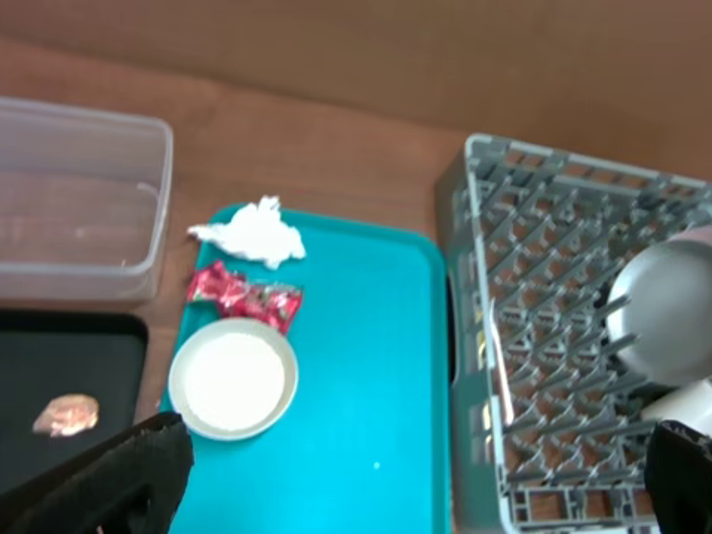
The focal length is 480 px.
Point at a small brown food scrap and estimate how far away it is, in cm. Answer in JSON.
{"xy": [70, 414], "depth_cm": 44.3}
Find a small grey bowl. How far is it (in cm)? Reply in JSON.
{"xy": [248, 327], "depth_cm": 51.4}
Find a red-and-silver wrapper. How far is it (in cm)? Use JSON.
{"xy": [267, 303], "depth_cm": 51.7}
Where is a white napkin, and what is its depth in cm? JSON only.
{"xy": [255, 238], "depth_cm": 56.0}
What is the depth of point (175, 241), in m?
0.567
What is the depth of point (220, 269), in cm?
52.7
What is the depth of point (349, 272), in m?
0.615
